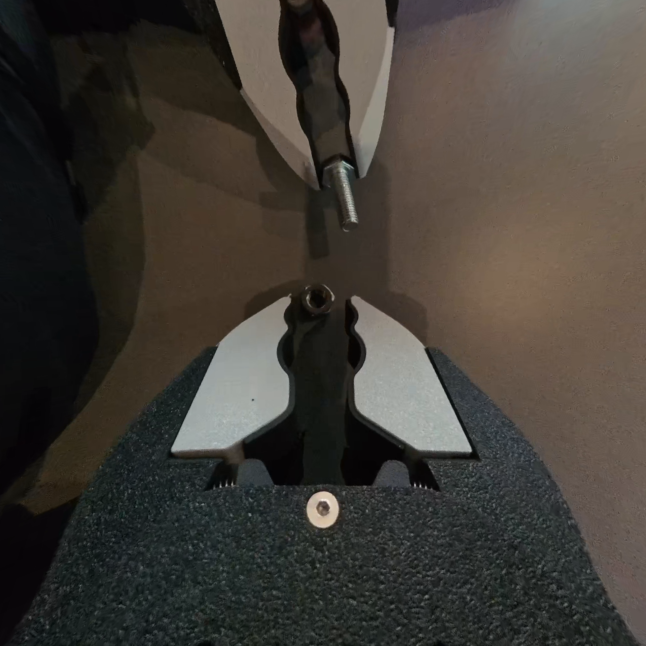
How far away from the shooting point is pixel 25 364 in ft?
0.342

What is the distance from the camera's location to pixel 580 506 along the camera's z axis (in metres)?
0.130

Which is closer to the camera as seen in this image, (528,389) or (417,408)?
(417,408)

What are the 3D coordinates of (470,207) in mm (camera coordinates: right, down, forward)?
(88, -69, 162)

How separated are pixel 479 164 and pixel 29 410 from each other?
0.856 feet

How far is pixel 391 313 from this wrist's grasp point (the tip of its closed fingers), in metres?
0.039

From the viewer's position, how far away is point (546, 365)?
14.4 cm

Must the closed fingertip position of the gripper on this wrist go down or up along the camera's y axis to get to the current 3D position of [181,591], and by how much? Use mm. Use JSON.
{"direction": "down", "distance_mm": 50}

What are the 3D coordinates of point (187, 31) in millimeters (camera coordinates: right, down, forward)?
(-94, -202, 188)

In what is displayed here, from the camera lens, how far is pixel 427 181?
0.165m

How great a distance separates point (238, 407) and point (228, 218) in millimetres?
128

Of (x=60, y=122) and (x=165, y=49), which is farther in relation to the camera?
(x=165, y=49)

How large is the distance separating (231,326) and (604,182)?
23.8cm

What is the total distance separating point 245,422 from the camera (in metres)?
0.068

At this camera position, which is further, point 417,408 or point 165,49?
point 165,49

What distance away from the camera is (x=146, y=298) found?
152mm

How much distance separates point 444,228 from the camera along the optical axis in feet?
0.523

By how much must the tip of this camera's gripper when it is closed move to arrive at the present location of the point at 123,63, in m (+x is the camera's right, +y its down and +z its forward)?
(-0.134, -0.165, 0.041)

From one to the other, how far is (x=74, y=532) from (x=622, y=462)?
213 millimetres

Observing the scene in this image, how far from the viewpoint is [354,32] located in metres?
0.113

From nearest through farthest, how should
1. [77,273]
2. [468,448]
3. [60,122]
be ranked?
[468,448], [77,273], [60,122]

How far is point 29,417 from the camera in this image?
113mm

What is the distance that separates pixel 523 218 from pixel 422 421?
157mm

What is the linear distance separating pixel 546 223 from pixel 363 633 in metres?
0.202

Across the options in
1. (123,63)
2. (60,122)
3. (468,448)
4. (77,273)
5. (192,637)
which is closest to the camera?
(192,637)

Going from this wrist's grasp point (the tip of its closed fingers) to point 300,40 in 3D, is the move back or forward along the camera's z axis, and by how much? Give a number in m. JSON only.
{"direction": "forward", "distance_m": 0.025}

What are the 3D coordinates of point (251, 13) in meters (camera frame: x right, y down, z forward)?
(-0.030, -0.128, 0.112)
